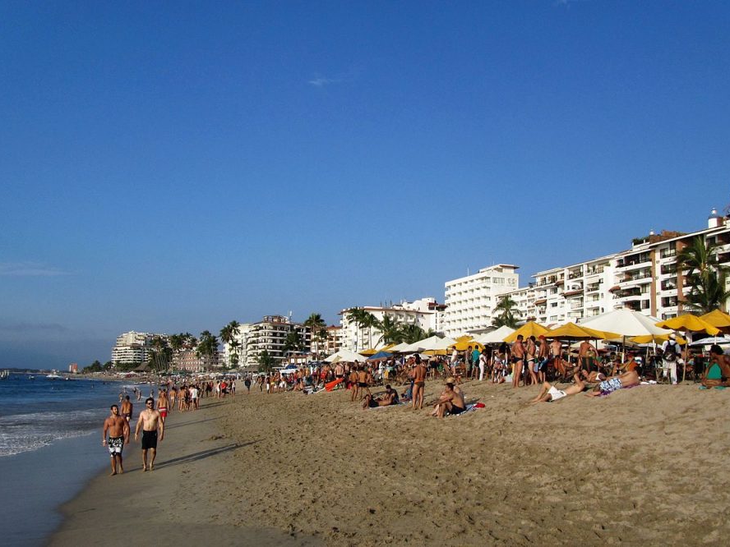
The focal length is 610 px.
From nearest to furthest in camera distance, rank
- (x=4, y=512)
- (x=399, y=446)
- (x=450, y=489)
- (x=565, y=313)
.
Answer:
(x=450, y=489) → (x=4, y=512) → (x=399, y=446) → (x=565, y=313)

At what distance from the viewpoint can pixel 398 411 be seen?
55.2 feet

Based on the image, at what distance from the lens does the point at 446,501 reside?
301 inches

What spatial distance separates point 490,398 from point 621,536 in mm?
9395

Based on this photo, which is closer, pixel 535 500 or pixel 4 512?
pixel 535 500

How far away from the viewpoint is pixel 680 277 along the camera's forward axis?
179ft

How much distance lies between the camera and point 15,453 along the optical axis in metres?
16.6

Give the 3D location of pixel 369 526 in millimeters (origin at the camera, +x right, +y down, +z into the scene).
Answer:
(53, 2913, 7043)

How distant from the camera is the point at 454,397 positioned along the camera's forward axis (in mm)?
14195

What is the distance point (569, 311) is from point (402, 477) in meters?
70.6

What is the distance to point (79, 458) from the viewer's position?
15498 mm

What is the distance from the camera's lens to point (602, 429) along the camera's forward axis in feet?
32.3

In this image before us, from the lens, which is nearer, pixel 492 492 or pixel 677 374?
pixel 492 492

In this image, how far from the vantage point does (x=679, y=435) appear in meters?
8.51

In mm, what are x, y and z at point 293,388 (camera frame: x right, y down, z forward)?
(-4797, 7756, 41440)

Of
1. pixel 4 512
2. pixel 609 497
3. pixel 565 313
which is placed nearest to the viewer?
pixel 609 497

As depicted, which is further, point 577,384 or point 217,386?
point 217,386

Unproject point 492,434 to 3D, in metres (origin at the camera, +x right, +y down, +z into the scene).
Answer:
(2.37, 3.00, 11.30)

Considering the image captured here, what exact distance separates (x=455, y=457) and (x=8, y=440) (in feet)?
54.3

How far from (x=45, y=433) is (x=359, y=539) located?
65.2ft

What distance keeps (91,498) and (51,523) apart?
1.51 m

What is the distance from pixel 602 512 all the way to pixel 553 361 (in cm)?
1040

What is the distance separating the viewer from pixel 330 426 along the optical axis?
1626 centimetres
